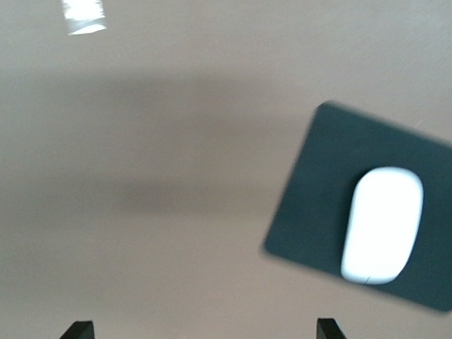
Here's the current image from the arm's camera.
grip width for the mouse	60 mm
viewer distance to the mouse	319 mm
